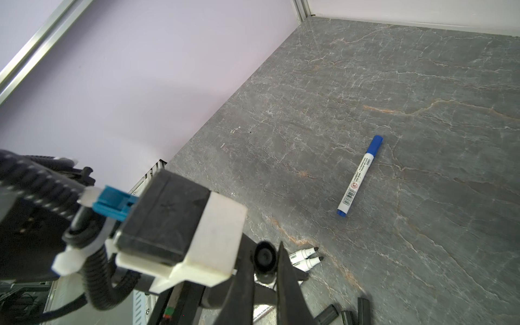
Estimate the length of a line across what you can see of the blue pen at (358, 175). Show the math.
True size ≈ 13.8 cm
Opposite edges: (340, 215), (378, 135)
Size in the image = √((378 - 340)² + (215 - 135)²) = 89 px
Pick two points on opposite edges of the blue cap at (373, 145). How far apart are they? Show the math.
True size ≈ 3.2 cm
Opposite edges: (370, 153), (379, 135)
Size in the image = √((379 - 370)² + (153 - 135)²) = 20 px
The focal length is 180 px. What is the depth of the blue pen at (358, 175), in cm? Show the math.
Distance from the camera = focal length · true size / size in the image = 180 · 13.8 / 89 = 27.9 cm
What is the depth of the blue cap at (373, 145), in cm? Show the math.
Distance from the camera = focal length · true size / size in the image = 180 · 3.2 / 20 = 28.8 cm
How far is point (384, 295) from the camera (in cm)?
21.9
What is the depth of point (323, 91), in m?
0.423
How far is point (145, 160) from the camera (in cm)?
65.3
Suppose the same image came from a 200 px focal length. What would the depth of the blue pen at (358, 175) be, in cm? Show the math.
Distance from the camera = focal length · true size / size in the image = 200 · 13.8 / 89 = 31.0 cm
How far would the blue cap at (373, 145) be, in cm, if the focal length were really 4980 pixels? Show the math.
Distance from the camera = focal length · true size / size in the image = 4980 · 3.2 / 20 = 796.8 cm
